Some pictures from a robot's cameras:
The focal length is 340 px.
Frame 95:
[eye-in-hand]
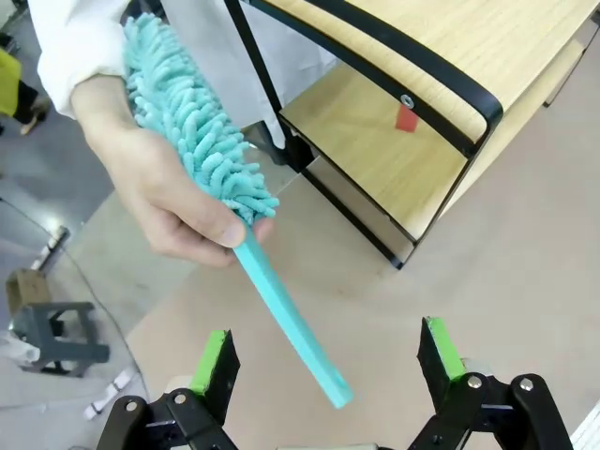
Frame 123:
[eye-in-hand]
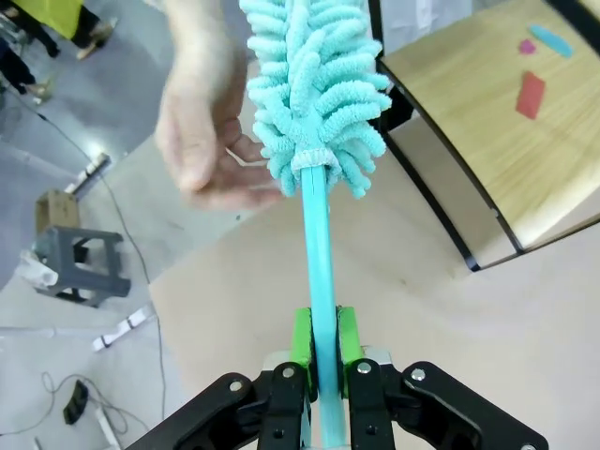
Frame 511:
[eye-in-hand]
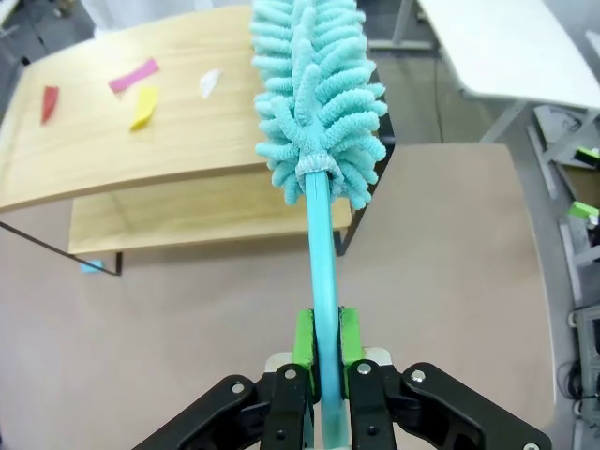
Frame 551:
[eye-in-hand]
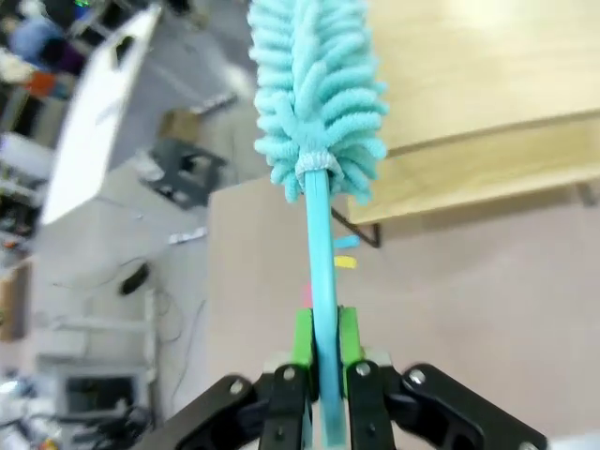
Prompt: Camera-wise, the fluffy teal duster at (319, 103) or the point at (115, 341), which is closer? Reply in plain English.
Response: Between the fluffy teal duster at (319, 103) and the point at (115, 341), the one that comes first in depth is the fluffy teal duster at (319, 103).

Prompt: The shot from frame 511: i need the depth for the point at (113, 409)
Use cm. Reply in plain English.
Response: The depth at the point at (113, 409) is 48.3 cm.

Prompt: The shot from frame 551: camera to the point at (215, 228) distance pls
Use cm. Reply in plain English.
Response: Measured from the camera, the point at (215, 228) is 78.5 cm away.

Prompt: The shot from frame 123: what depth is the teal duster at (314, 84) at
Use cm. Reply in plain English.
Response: The camera is separated from the teal duster at (314, 84) by 12.4 cm.

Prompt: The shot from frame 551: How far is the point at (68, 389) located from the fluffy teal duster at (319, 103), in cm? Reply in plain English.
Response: The distance separating the point at (68, 389) and the fluffy teal duster at (319, 103) is roughly 203.2 cm.

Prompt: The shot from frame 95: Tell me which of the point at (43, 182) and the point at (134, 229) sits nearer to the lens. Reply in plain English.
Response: Of the point at (43, 182) and the point at (134, 229), the one in front from the camera's view is the point at (134, 229).

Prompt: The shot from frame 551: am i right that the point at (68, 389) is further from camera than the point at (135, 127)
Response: No

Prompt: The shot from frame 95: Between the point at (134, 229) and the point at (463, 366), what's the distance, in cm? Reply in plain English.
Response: Taking depth into account, the point at (134, 229) and the point at (463, 366) are 176.6 cm apart.

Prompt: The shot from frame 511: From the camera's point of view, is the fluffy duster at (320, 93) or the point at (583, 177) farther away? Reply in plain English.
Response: For the point at (583, 177) versus the fluffy duster at (320, 93), the deeper object is the point at (583, 177).

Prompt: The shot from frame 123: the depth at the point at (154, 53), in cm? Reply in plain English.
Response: The picture puts the point at (154, 53) at a depth of 189.6 cm.

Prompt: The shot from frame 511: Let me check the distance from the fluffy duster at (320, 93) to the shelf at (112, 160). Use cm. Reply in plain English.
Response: The direct distance between the fluffy duster at (320, 93) and the shelf at (112, 160) works out to 19.4 cm.

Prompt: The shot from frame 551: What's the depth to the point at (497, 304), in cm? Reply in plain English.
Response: In camera coordinates, the point at (497, 304) has a depth of 48.5 cm.

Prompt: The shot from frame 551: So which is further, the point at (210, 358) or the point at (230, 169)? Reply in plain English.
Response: Out of the point at (210, 358) and the point at (230, 169), the one further from the camera is the point at (230, 169).

